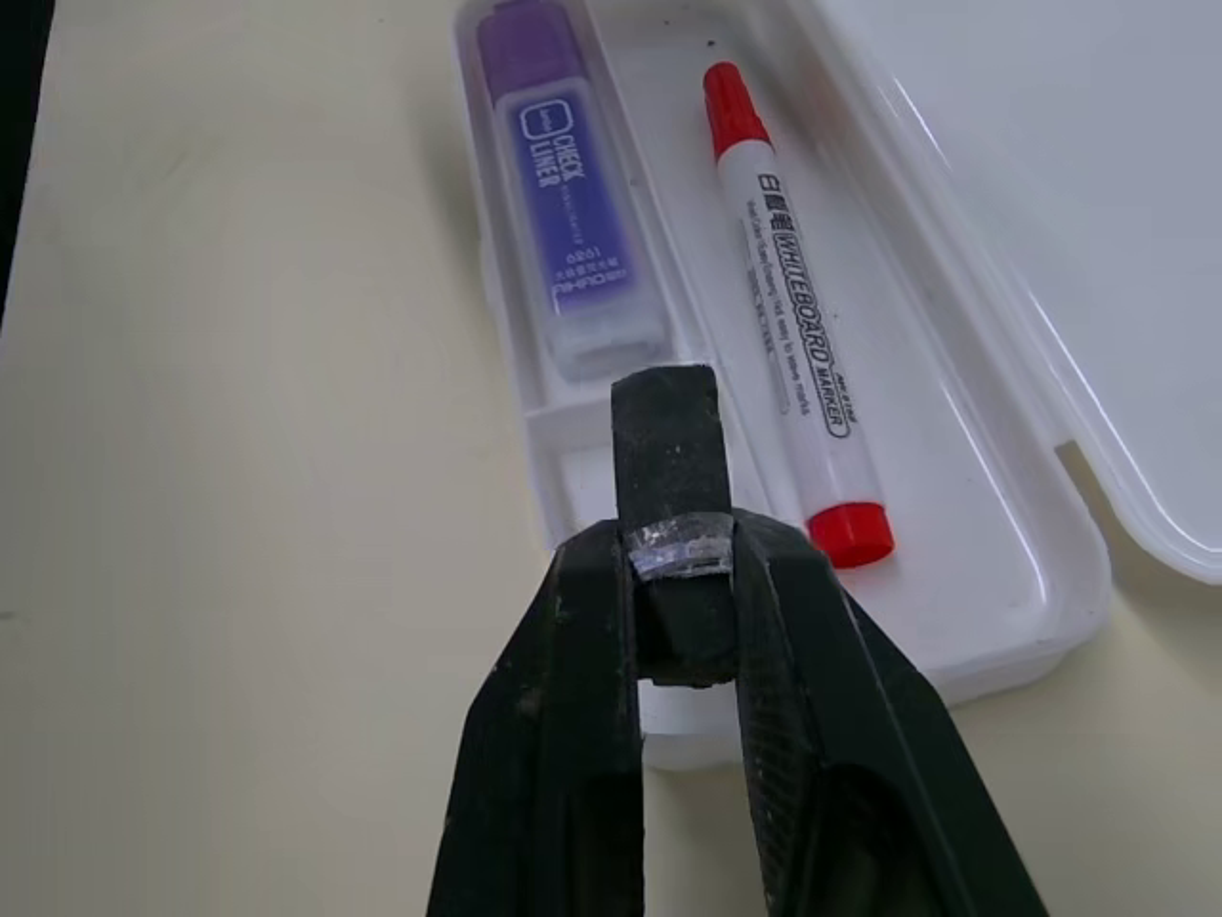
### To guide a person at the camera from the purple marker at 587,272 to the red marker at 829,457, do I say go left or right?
right

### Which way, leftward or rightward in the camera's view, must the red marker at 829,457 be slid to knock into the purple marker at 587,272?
leftward

